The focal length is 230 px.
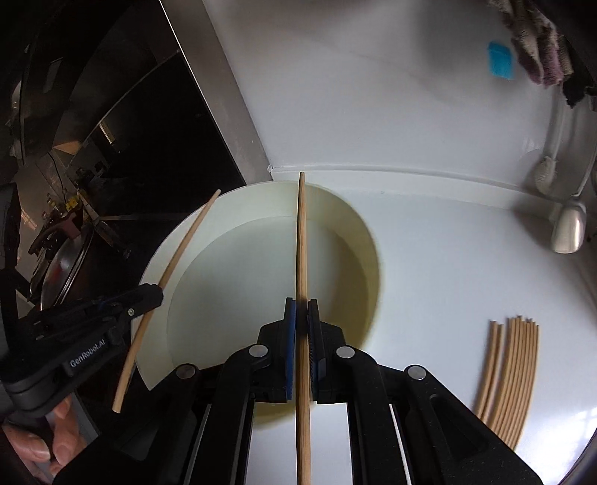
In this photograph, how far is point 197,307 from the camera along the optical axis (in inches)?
10.46

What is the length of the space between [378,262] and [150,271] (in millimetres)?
275

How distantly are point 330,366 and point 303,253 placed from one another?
86 mm

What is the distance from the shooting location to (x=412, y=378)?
6.0 cm

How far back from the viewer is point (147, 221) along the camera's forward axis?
512 millimetres

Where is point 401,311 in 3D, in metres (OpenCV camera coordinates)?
(0.111, 0.063, 0.226)

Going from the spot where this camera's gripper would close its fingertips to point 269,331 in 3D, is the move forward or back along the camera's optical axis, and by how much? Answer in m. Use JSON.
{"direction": "back", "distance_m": 0.036}

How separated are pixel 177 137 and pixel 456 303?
1.431ft

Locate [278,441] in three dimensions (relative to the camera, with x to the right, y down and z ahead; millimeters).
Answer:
(-20, 186, 170)

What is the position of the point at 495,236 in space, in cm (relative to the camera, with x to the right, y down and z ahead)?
(28.2, -2.4, 24.0)

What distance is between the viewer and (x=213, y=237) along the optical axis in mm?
330

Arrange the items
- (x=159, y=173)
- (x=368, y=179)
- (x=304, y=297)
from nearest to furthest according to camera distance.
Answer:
(x=304, y=297) → (x=368, y=179) → (x=159, y=173)

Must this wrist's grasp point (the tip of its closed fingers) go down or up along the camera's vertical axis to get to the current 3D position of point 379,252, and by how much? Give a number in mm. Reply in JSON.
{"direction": "up", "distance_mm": 37}

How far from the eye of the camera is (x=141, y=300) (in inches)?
5.37

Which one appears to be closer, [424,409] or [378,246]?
[424,409]

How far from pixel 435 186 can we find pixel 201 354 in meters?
0.394

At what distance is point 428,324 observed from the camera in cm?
20.8

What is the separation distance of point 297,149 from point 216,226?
0.176 m

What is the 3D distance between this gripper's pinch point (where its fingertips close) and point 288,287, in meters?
0.123

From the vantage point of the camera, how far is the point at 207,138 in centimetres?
26.9

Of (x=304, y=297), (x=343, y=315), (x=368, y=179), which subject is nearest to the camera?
(x=304, y=297)

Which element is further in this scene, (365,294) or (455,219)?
(455,219)

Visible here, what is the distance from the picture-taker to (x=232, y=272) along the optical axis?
0.285 m

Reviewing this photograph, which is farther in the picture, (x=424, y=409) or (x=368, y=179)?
(x=368, y=179)

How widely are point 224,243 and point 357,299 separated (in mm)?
205

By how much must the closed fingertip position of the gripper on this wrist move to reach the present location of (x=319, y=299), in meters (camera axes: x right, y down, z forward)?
(0.020, 0.011, 0.105)

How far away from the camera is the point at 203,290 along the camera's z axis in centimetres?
28.0
